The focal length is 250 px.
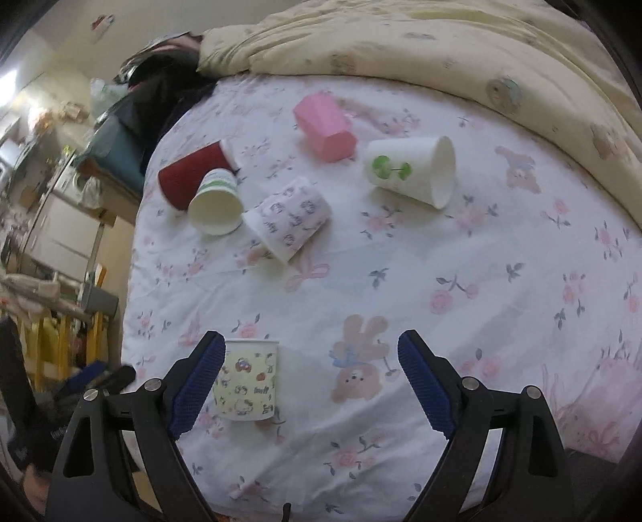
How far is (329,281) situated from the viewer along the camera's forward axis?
9.38 inches

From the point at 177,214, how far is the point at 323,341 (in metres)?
0.346

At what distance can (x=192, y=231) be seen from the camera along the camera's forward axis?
351mm

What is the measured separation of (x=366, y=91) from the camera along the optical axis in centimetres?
31.6

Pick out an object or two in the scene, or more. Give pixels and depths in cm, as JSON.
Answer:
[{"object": "pink box", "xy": [325, 127], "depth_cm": 26.8}, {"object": "cartoon-print cup", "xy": [248, 380], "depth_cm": 18.3}, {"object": "red cup", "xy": [189, 177], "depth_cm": 32.7}, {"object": "flowered bed sheet", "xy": [462, 257], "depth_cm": 19.2}]

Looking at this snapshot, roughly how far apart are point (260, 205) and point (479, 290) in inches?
8.47

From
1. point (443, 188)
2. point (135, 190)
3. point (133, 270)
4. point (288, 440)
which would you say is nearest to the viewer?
point (288, 440)

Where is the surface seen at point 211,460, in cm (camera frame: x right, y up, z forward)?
(-10.8, -21.0, 19.0)

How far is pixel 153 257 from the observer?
36.3 cm

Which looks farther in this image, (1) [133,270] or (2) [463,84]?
(1) [133,270]

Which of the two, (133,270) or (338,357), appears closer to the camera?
(338,357)

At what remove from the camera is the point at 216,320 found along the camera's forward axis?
27.0cm

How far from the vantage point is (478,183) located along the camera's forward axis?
0.201 m

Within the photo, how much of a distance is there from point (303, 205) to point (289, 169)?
133mm

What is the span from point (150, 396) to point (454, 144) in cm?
32.8

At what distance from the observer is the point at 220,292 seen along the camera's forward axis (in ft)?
0.933

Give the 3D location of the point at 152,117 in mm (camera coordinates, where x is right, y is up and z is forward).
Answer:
(-503, 473, 556)

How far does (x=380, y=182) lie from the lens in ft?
0.757
